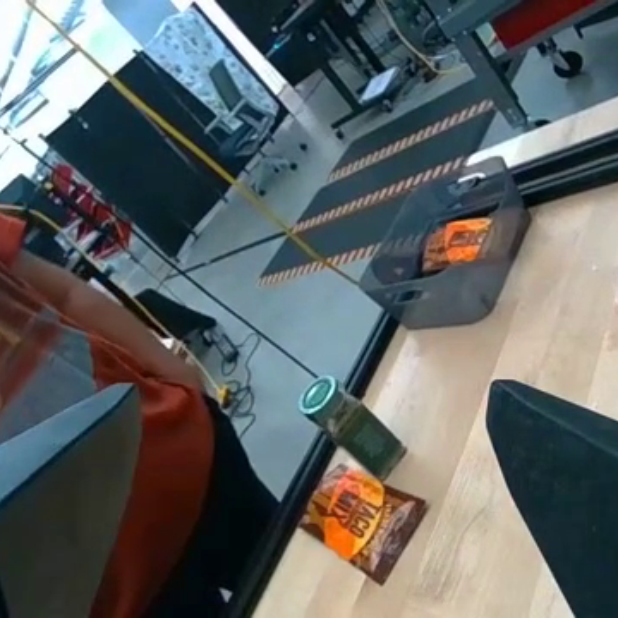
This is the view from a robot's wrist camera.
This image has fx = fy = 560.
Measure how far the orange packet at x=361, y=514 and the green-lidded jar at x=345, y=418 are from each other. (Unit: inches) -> 3.5
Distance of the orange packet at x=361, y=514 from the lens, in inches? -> 20.1
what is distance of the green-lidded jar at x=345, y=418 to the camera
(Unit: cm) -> 50.8
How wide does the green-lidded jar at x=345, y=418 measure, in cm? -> 4.4
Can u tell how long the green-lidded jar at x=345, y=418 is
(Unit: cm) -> 11.3
